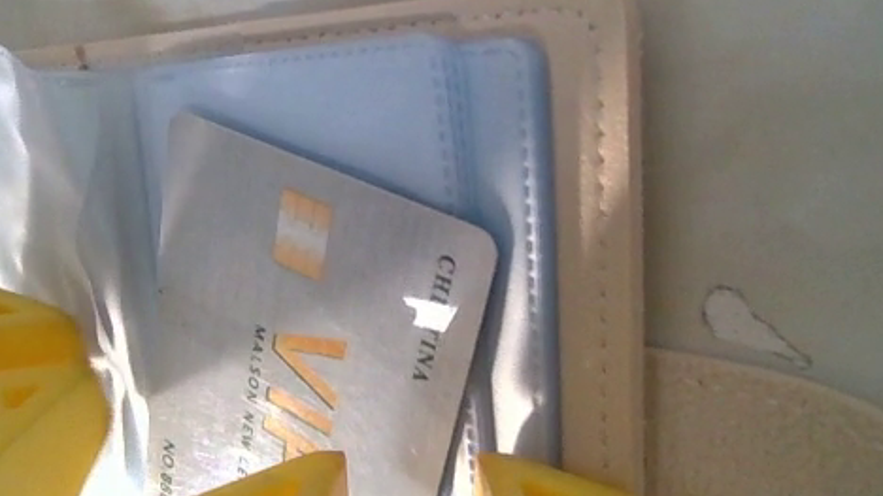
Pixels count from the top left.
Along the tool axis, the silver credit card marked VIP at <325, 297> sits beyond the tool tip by 17 millimetres.
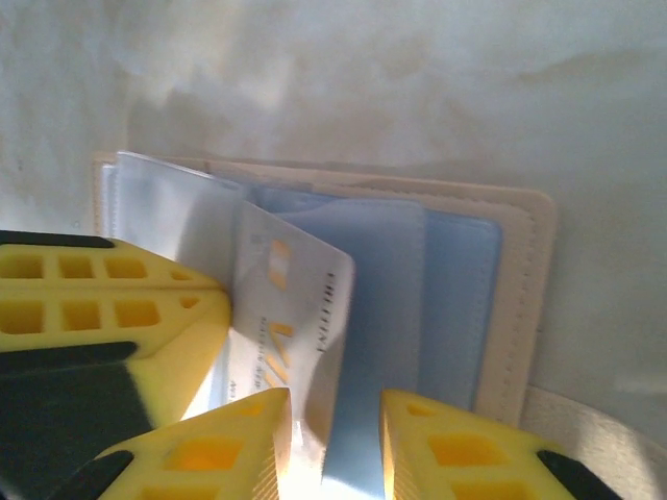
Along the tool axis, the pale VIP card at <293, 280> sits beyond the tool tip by 20 millimetres.
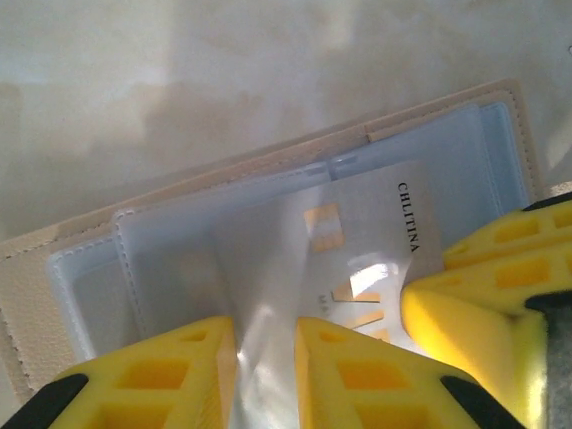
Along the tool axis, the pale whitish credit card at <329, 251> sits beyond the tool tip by 13 millimetres.
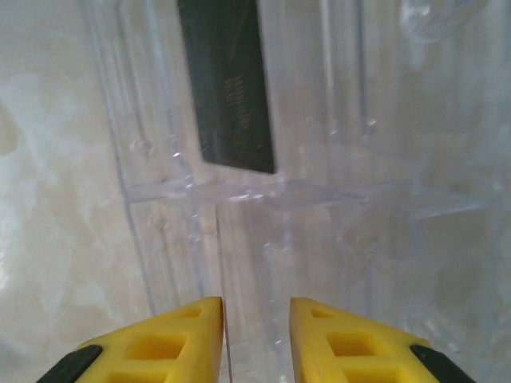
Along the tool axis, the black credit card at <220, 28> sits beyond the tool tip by 32 millimetres.
